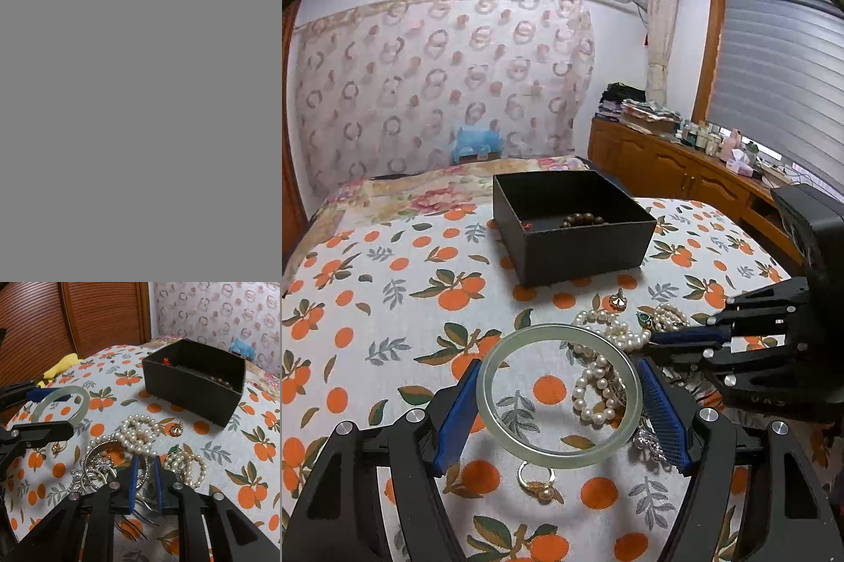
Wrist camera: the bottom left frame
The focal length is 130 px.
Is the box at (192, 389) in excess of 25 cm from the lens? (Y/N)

N

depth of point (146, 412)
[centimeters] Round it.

18 cm

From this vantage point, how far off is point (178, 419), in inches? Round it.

6 in

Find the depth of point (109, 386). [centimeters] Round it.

23 cm

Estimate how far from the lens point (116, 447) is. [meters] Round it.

0.15 m

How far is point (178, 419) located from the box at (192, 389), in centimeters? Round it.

4 cm

